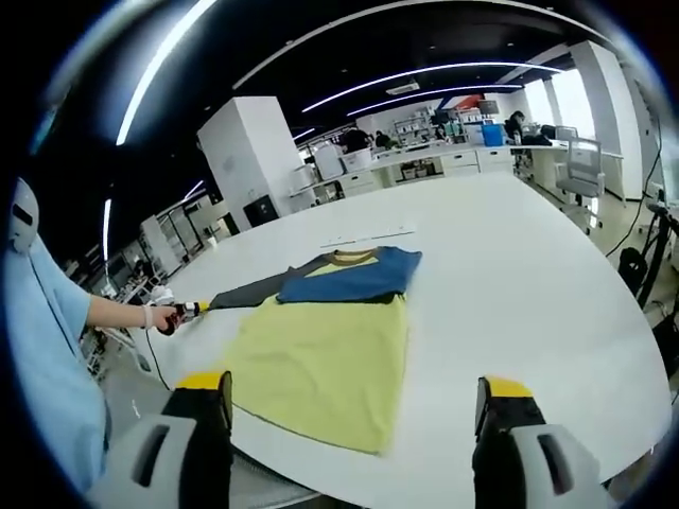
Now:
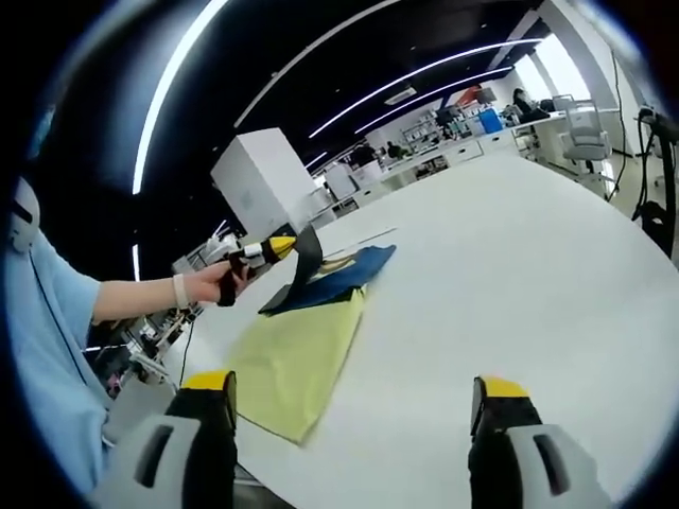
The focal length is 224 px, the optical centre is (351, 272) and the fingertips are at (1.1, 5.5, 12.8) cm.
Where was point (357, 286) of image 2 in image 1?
[397, 291]
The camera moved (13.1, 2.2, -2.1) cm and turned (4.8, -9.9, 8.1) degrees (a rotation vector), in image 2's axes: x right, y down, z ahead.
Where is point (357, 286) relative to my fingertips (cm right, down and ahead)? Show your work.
Same point in image 1: (397, 291)
Lens distortion: small
With the camera's turn undone = (397, 291) rotated by (-4.8, 9.9, -8.1) degrees = (444, 302)
Disparity in x = 444 - 357 = 87 px
Pixels from centre = 444 - 351 = 93 px
Depth = (focal length × move right - pixels from centre × move ahead) / disparity = (224 × 13.1 - 93 × (-2.1)) / 87 = (2934.4 - (-195.3)) / 87 = 3129.7 / 87 = 36.0 cm
Right of the camera = (x - centre x) × depth / focal length = (357 - 351) × 36.0 / 224 = 1.0 cm
Down from the camera = (y - centre y) × depth / focal length = (286 - 272) × 36.0 / 224 = 2.2 cm
From the fingertips = (right, down, depth) - fingertips = (1.0, 2.2, 36.0) - (1.1, 5.5, 12.8) = (-0.1, -3.3, 23.2) cm
Is that point where the fingertips would close? no
